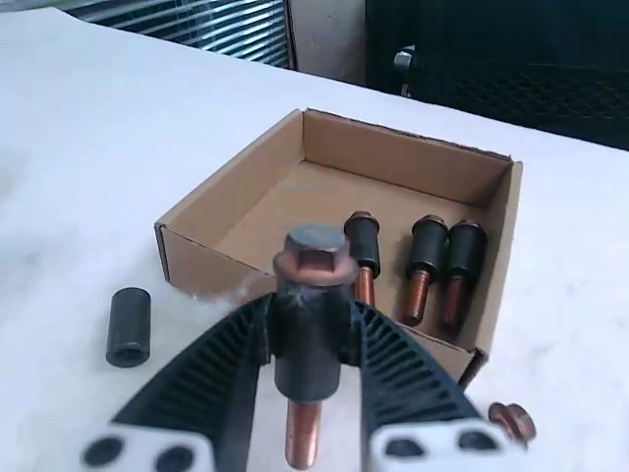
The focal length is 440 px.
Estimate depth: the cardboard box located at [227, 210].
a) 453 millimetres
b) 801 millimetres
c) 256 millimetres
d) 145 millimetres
c
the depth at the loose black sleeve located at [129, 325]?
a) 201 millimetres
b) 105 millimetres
a
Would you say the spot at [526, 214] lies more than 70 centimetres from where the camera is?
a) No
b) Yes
a
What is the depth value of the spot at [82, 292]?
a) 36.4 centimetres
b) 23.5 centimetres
b
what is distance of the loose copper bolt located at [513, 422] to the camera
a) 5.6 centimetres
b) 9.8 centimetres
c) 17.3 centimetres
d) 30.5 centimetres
c
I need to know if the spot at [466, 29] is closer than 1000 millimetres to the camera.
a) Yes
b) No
a
